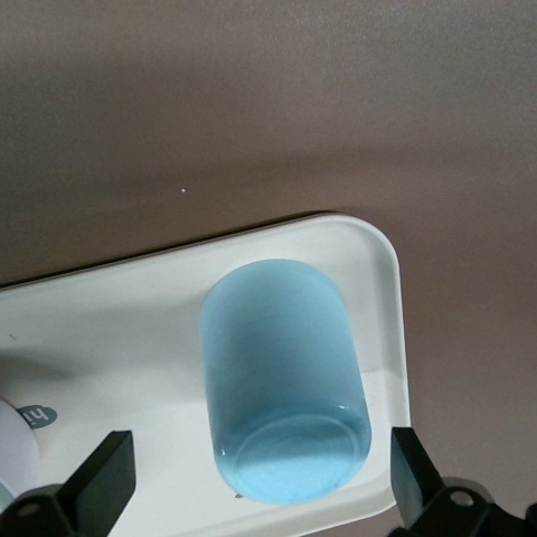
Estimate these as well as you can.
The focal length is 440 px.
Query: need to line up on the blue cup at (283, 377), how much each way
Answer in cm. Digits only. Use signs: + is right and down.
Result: (0.7, -2.9)
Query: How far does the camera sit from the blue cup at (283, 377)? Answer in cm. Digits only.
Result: 14.6
